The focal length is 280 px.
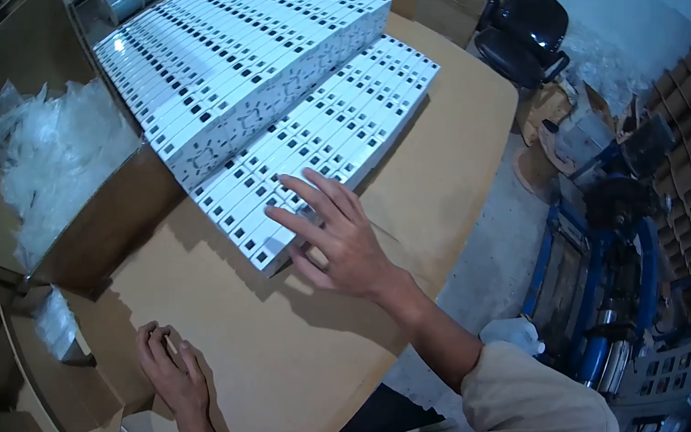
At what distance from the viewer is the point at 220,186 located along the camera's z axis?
350 millimetres

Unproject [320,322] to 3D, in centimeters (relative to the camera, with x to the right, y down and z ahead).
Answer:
(-3.6, 15.8, 39.2)

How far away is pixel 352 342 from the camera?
38.9 centimetres

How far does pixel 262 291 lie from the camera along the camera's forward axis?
392mm

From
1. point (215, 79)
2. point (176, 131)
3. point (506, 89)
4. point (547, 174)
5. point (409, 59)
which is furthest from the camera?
point (547, 174)

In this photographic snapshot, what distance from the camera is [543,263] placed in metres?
1.261

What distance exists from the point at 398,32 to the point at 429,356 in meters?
0.770

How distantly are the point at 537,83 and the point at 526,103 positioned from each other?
16.4 centimetres

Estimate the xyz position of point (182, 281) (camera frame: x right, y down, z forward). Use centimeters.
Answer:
(-24.8, 10.7, 37.1)

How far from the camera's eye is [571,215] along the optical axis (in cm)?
139.1

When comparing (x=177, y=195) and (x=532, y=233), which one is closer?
(x=177, y=195)

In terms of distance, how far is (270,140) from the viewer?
0.386 m

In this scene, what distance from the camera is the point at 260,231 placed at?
0.340 m

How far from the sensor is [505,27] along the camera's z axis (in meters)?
1.362

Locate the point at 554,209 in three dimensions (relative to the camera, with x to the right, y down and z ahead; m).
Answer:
(1.315, 0.005, 1.402)

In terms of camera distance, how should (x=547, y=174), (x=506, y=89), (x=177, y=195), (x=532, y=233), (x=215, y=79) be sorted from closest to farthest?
(x=215, y=79) → (x=177, y=195) → (x=506, y=89) → (x=532, y=233) → (x=547, y=174)

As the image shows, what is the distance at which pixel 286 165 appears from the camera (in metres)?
0.377

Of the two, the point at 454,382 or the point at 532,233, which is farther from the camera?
the point at 532,233

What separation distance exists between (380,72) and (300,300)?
0.419 meters

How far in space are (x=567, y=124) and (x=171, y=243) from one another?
1987 mm

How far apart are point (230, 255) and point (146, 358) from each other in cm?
21.3

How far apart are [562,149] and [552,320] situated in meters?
0.948

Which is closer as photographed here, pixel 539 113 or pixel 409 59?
pixel 409 59
